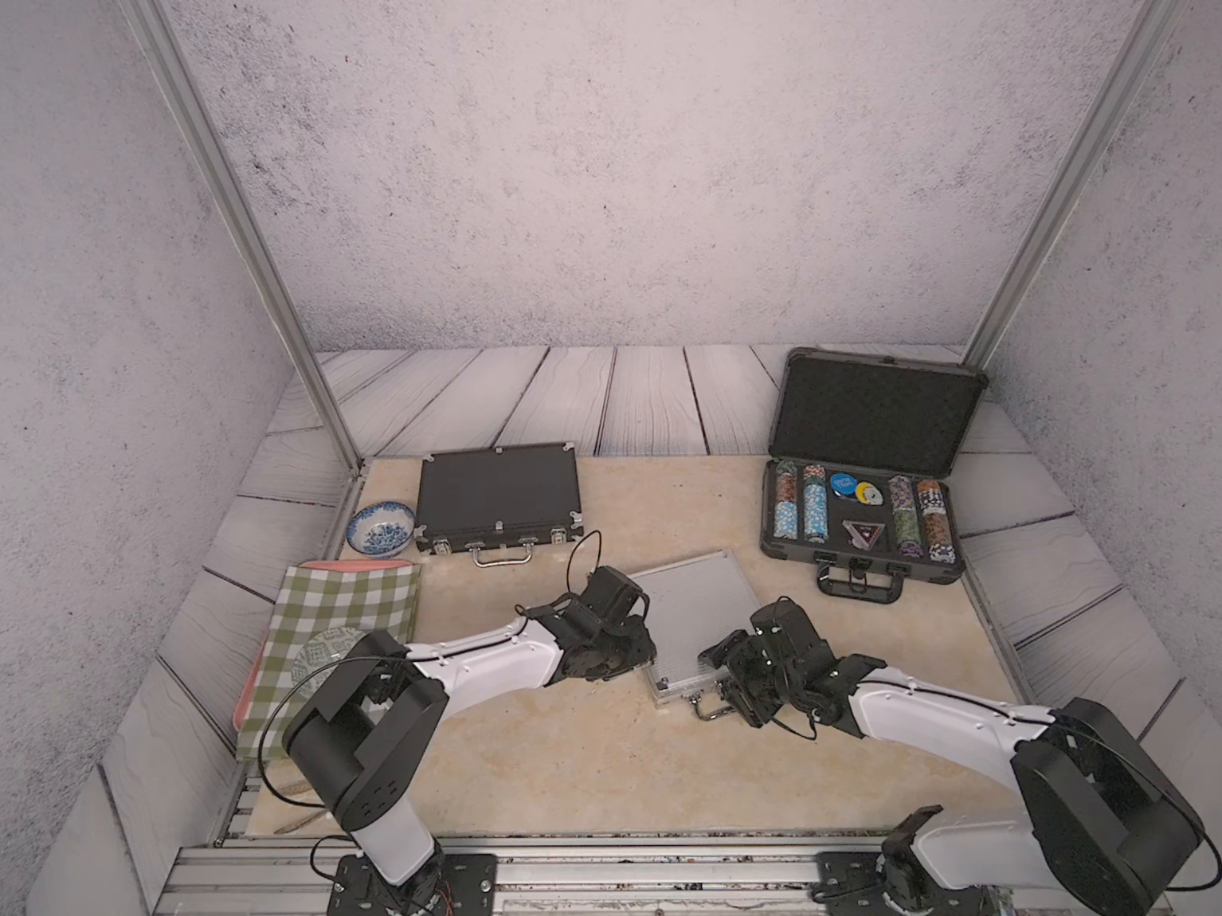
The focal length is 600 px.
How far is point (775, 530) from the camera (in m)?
1.046
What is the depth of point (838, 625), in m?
0.998
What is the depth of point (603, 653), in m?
0.748
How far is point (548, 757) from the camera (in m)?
0.857
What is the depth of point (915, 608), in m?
1.010
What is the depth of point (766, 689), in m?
0.752
